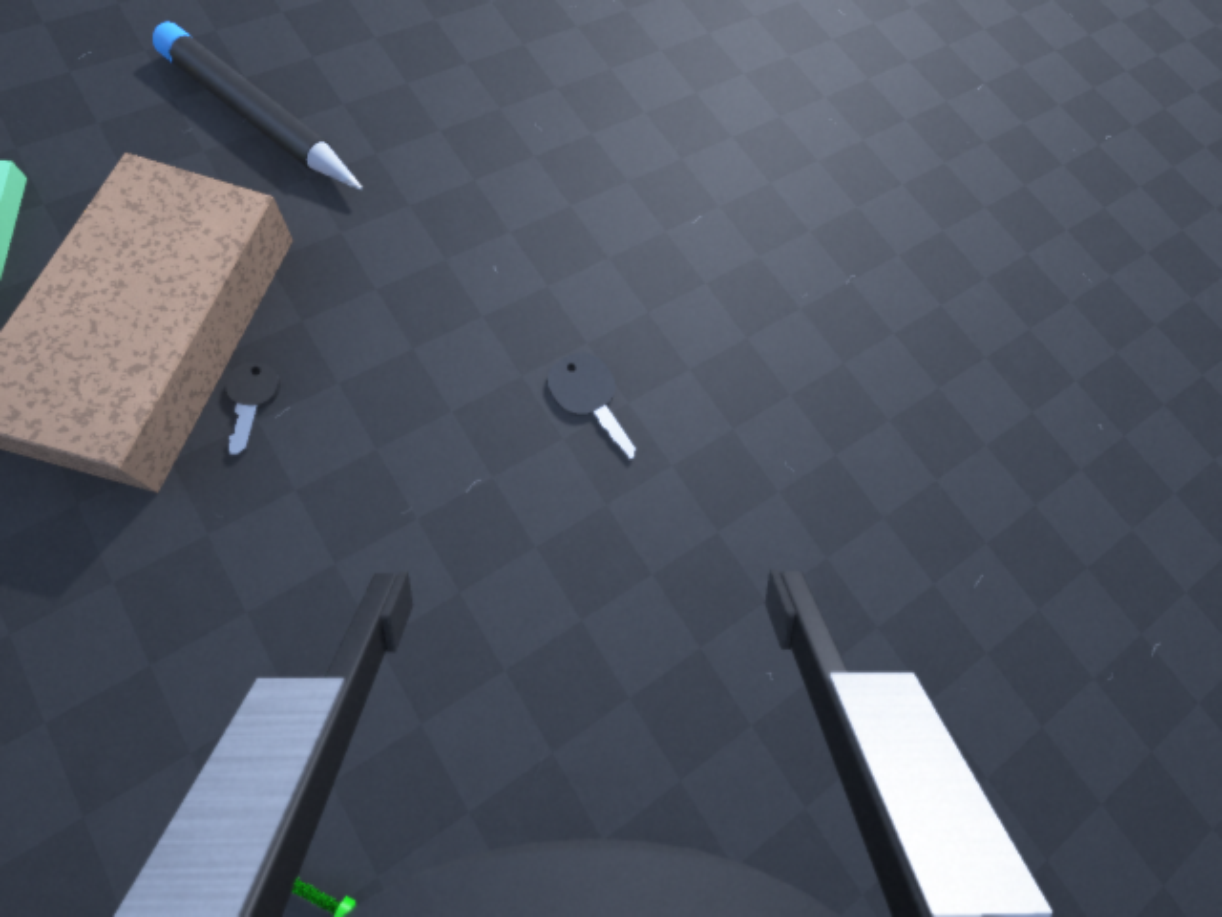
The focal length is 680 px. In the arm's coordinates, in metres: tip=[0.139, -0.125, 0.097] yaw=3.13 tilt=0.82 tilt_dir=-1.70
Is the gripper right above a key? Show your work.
Key: at (587, 394)
Where the gripper would land if it went straight down: (559, 632)
Error right in the picture ≈ 0.010 m
Error up in the picture ≈ 0.096 m
Picture right, in the arm's axes = (cos(yaw), sin(yaw)) = (cos(3.13), sin(3.13)) = (-1.000, 0.012)
Picture up, in the arm's axes = (-sin(yaw), cos(yaw)) = (-0.012, -1.000)
Move = error right · picture right + error up · picture up = 0.010 · (-1.000, 0.012) + 0.096 · (-0.012, -1.000) = (-0.011, -0.096) m
New position = tip + move = (0.139, -0.125) + (-0.011, -0.096) = (0.128, -0.221) m
Distance to move = √((-0.011)² + (-0.096)²) = 0.097 m
Lined up (within 0.02 m)? 0.097 ≥ 0.02, so no
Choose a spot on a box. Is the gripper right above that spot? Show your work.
Box: at (136, 321)
Where the gripper would land if it went straight down: (559, 632)
Error right in the picture ≈ -0.152 m
Error up in the picture ≈ 0.103 m
Picture right, in the arm's axes = (cos(yaw), sin(yaw)) = (cos(3.13), sin(3.13)) = (-1.000, 0.012)
Picture up, in the arm's axes = (-sin(yaw), cos(yaw)) = (-0.012, -1.000)
Move = error right · picture right + error up · picture up = -0.152 · (-1.000, 0.012) + 0.103 · (-0.012, -1.000) = (0.151, -0.105) m
New position = tip + move = (0.139, -0.125) + (0.151, -0.105) = (0.290, -0.230) m
Distance to move = √(0.151² + (-0.105)²) = 0.184 m
Lined up (within 0.02 m)? 0.184 ≥ 0.02, so no
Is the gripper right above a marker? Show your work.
Marker: at (251, 102)
Where the gripper would land if it went straight down: (559, 632)
Error right in the picture ≈ -0.139 m
Error up in the picture ≈ 0.223 m
Picture right, in the arm's axes = (cos(yaw), sin(yaw)) = (cos(3.13), sin(3.13)) = (-1.000, 0.012)
Picture up, in the arm's axes = (-sin(yaw), cos(yaw)) = (-0.012, -1.000)
Move = error right · picture right + error up · picture up = -0.139 · (-1.000, 0.012) + 0.223 · (-0.012, -1.000) = (0.136, -0.225) m
New position = tip + move = (0.139, -0.125) + (0.136, -0.225) = (0.275, -0.350) m
Distance to move = √(0.136² + (-0.225)²) = 0.263 m
Lined up (within 0.02 m)? 0.263 ≥ 0.02, so no
